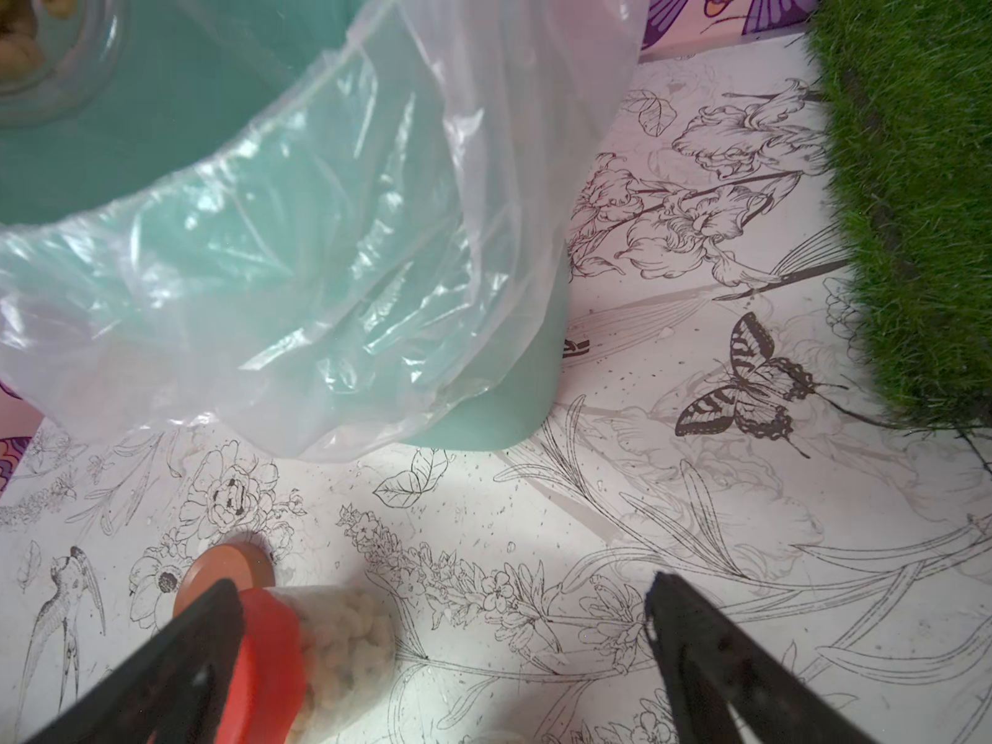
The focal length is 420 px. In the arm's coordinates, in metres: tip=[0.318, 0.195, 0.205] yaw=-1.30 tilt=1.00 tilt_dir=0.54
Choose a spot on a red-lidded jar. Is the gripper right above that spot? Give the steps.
Red-lidded jar: at (323, 643)
Where the gripper would land: (566, 604)
Error right in the picture ≈ -0.112 m
Error up in the picture ≈ -0.018 m
Picture right, in the arm's axes = (cos(yaw), sin(yaw)) = (cos(-1.30), sin(-1.30)) = (0.267, -0.964)
Picture up, in the arm's axes = (-sin(yaw), cos(yaw)) = (0.964, 0.267)
Move = error right · picture right + error up · picture up = -0.112 · (0.267, -0.964) + (-0.018) · (0.964, 0.267) = (-0.047, 0.103) m
Goal = tip + move = (0.318, 0.195) + (-0.047, 0.103) = (0.271, 0.298) m
Length of the move = √((-0.047)² + 0.103²) = 0.113 m
Lined up (within 0.02 m)? 0.113 ≥ 0.02, so no
